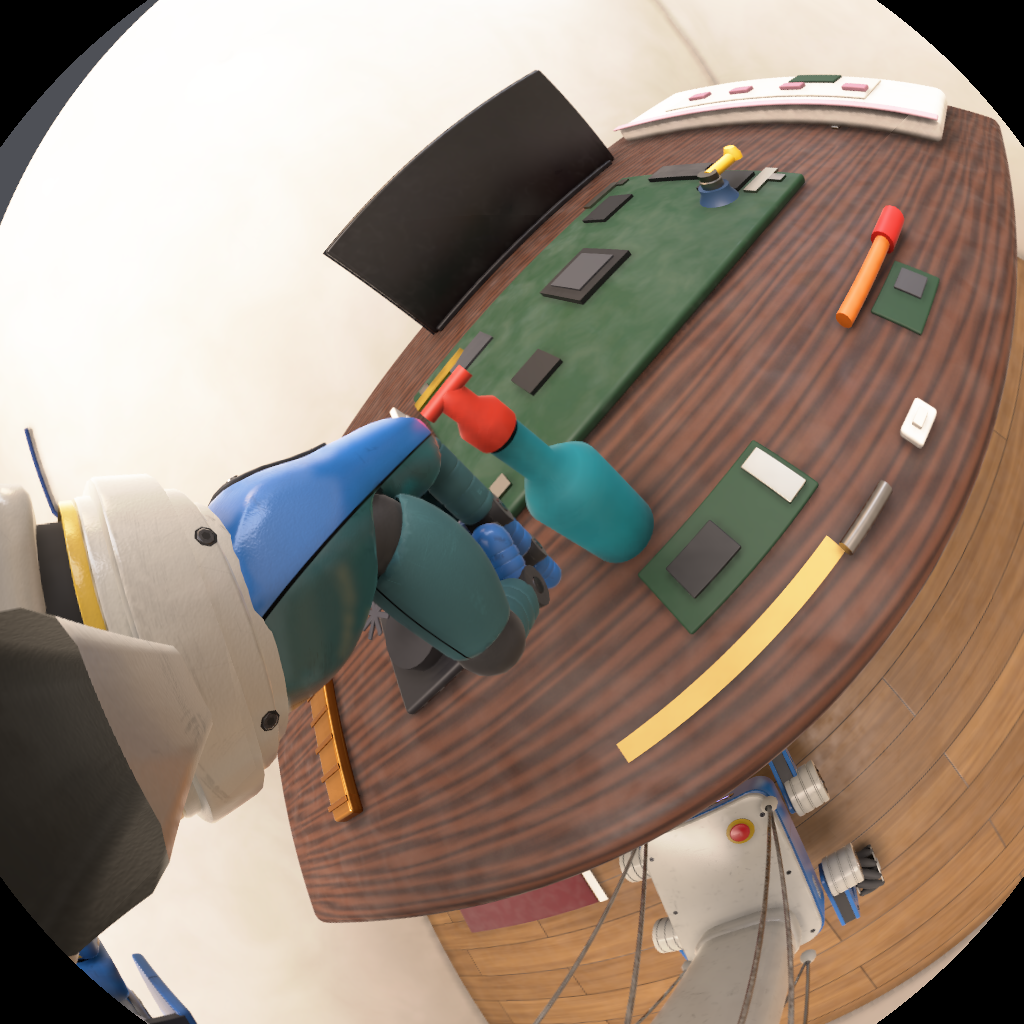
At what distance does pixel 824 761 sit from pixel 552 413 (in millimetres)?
943

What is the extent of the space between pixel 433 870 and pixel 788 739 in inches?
13.25

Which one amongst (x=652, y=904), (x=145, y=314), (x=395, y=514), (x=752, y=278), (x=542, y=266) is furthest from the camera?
(x=145, y=314)

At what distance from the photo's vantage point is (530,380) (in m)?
0.40

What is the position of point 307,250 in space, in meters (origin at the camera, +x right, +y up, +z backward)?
(-0.600, 0.767, -0.811)

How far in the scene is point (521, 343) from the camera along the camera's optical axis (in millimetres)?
456

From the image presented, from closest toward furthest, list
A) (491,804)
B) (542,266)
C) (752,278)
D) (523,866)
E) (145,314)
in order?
(523,866)
(491,804)
(752,278)
(542,266)
(145,314)

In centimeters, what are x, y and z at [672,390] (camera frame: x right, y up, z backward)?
(13.8, 10.5, -29.5)

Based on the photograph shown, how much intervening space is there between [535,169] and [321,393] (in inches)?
36.12

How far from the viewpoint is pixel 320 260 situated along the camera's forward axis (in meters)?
0.85

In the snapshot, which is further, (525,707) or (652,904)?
(652,904)

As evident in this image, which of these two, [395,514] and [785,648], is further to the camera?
[785,648]

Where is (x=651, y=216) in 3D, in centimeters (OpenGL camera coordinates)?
(19.4, 41.2, -39.0)

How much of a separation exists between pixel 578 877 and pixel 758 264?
137.6cm

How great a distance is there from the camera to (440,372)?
1.893 feet

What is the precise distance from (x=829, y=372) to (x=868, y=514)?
0.12 m

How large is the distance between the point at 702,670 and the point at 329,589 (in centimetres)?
22.2

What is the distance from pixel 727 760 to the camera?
0.540 feet

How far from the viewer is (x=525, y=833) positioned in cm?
22.0

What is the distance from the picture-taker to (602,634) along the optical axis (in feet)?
0.84

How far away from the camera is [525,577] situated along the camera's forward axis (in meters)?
0.13

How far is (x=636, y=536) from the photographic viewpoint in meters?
0.25

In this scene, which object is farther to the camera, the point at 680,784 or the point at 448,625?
the point at 680,784
